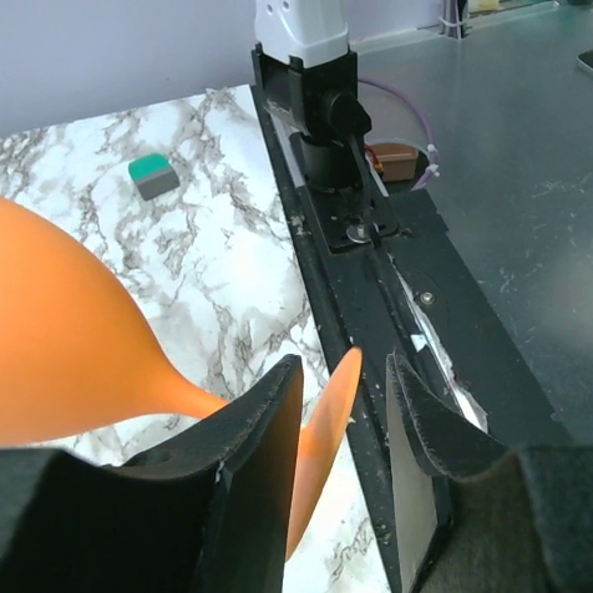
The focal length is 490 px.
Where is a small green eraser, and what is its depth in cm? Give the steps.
Pixel: (153, 175)
Opposite edges: (135, 184), (171, 166)
Size in pixels = √((171 − 135)² + (184 − 166)²) = 40 px
Real size ≈ 4.2 cm
Depth = focal length × real size ÷ size in pixels = 490 × 4.2 ÷ 40 = 51.5 cm
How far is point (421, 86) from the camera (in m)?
0.629
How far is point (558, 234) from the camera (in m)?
0.458
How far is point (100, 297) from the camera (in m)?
0.149
